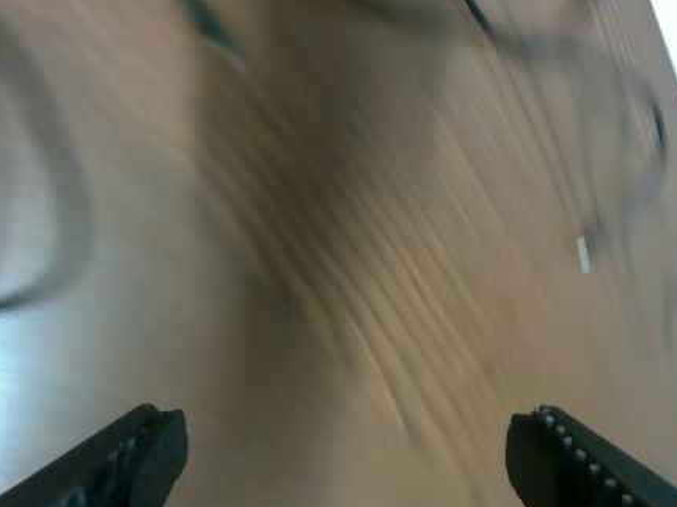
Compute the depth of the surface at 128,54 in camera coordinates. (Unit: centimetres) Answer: About 22.8 centimetres from the camera.
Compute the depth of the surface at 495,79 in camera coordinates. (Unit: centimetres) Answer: About 32.2 centimetres from the camera.
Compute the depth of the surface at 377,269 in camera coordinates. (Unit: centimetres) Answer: About 30.2 centimetres from the camera.
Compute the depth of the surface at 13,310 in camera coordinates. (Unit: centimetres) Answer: About 22.1 centimetres from the camera.
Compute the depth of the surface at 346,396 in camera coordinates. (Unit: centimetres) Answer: About 30.3 centimetres from the camera.
